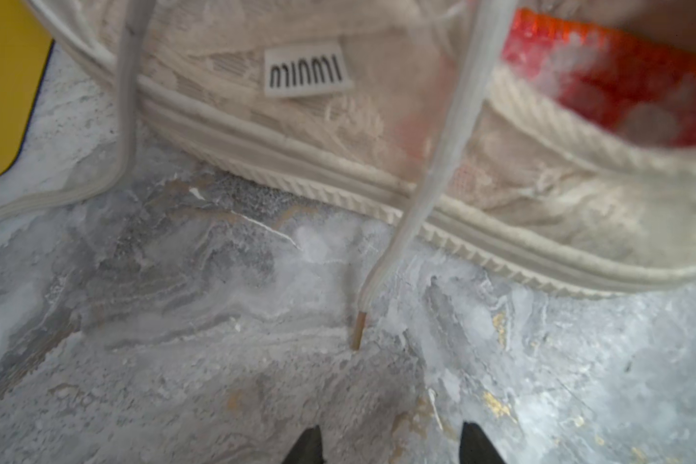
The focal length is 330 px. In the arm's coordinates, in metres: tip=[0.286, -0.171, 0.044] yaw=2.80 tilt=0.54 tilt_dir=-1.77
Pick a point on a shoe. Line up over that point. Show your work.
Shoe: pixel (584, 213)
Where the gripper would land: (398, 399)
Error right in the picture ≈ 0.043 m
Error up in the picture ≈ 0.056 m
Picture right, in the arm's axes = (cos(yaw), sin(yaw)) = (cos(2.80), sin(2.80)) = (-0.942, 0.335)
Picture up, in the arm's axes = (-sin(yaw), cos(yaw)) = (-0.335, -0.942)
Move = error right · picture right + error up · picture up = 0.043 · (-0.942, 0.335) + 0.056 · (-0.335, -0.942) = (-0.059, -0.038) m
Goal = tip + move = (0.286, -0.171) + (-0.059, -0.038) = (0.227, -0.209) m
Length of the move = √((-0.059)² + (-0.038)²) = 0.070 m
Lined up before moving (within 0.02 m)? 0.070 ≥ 0.02, so no
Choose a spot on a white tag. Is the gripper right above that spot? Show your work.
White tag: pixel (306, 70)
Where the gripper would land: (398, 399)
Error right in the picture ≈ -0.016 m
Error up in the picture ≈ 0.087 m
Picture right, in the arm's axes = (cos(yaw), sin(yaw)) = (cos(2.80), sin(2.80)) = (-0.942, 0.335)
Picture up, in the arm's axes = (-sin(yaw), cos(yaw)) = (-0.335, -0.942)
Move = error right · picture right + error up · picture up = -0.016 · (-0.942, 0.335) + 0.087 · (-0.335, -0.942) = (-0.014, -0.087) m
Goal = tip + move = (0.286, -0.171) + (-0.014, -0.087) = (0.272, -0.258) m
Length of the move = √((-0.014)² + (-0.087)²) = 0.088 m
Lined up (within 0.02 m)? 0.088 ≥ 0.02, so no
